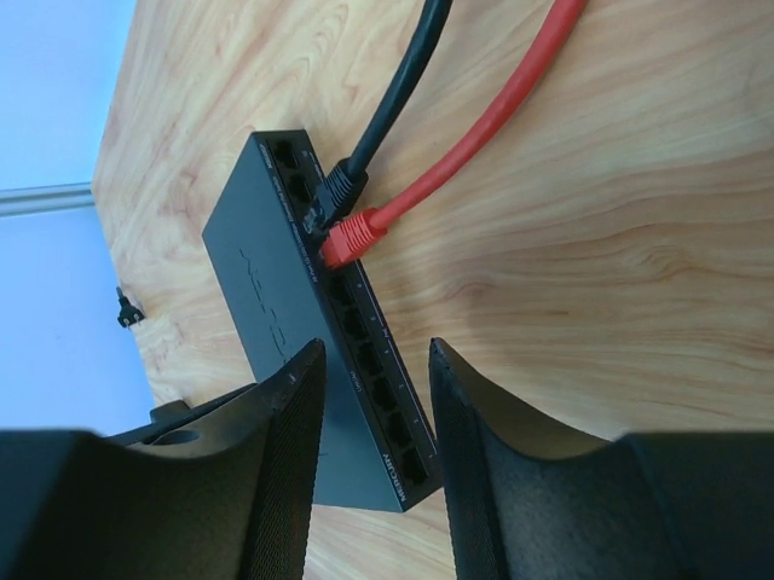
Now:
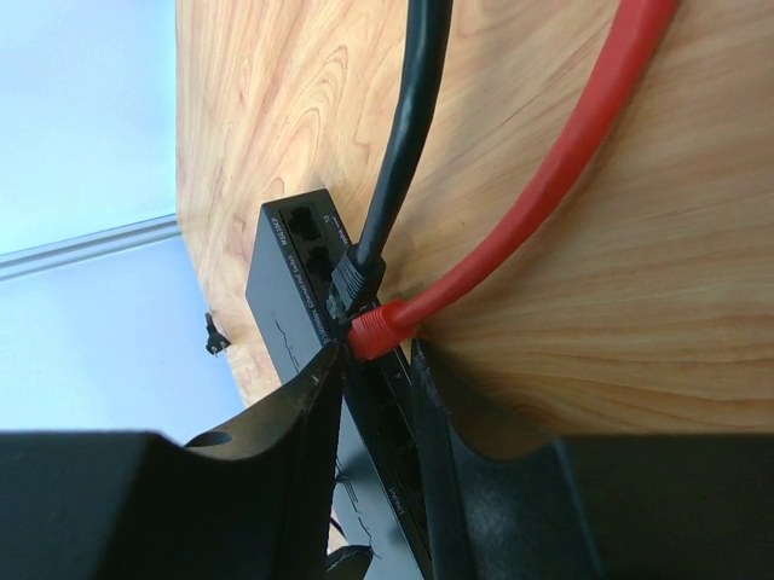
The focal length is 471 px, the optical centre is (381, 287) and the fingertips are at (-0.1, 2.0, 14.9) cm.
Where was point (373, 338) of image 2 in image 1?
[350, 241]
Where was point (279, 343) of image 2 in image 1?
[240, 273]
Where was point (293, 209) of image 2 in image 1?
[278, 141]
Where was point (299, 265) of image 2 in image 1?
[282, 185]
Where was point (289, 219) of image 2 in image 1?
[274, 148]
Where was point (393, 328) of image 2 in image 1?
[371, 228]
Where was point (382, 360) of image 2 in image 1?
[348, 270]
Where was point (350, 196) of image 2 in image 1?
[329, 134]
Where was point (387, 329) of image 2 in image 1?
[366, 229]
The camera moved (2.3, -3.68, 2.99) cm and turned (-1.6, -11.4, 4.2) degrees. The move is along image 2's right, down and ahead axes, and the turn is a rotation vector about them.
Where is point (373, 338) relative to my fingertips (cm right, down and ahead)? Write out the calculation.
Match in image 1: (350, 241)
Lens distortion: small
Without the rotation = (350, 241) rotated by (1.6, 11.4, -4.2) degrees = (440, 226)
Parallax in y = 226 - 338 = -112 px
Pixels from centre = 226 - 287 = -61 px
Depth = (focal length * move down - pixels from centre * move ahead) / parallax = (471 * (-3.68) - (-61) * 2.99) / (-112) = (-1733.28 - (-182.39)) / (-112) = -1550.89 / (-112) = 13.8 cm
Right of the camera = (x - centre x) * depth / focal length = (373 - 381) * 13.8 / 471 = -0.2 cm
Down from the camera = (y - centre y) * depth / focal length = (338 - 287) * 13.8 / 471 = 1.5 cm
Offset = (right, down, depth) - fingertips = (-0.2, 1.5, 13.8) - (-0.1, 2.0, 14.9) = (-0.1, -0.5, -1.1) cm
Between the fingers? maybe
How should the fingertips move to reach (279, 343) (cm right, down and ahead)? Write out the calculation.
Match in image 1: (240, 273)
Lens distortion: small
Without the rotation = (240, 273) rotated by (1.6, 11.4, -4.2) degrees = (336, 267)
Parallax in y = 267 - 343 = -76 px
Pixels from centre = 267 - 287 = -20 px
Depth = (focal length * move down - pixels from centre * move ahead) / parallax = (471 * (-3.68) - (-20) * 2.99) / (-76) = (-1733.28 - (-59.8)) / (-76) = -1673.48 / (-76) = 22.0 cm
Right of the camera = (x - centre x) * depth / focal length = (279 - 381) * 22.0 / 471 = -4.8 cm
Down from the camera = (y - centre y) * depth / focal length = (343 - 287) * 22.0 / 471 = 2.6 cm
Offset = (right, down, depth) - fingertips = (-4.8, 2.6, 22.0) - (-0.1, 2.0, 14.9) = (-4.7, 0.6, 7.1) cm
Between the fingers? no
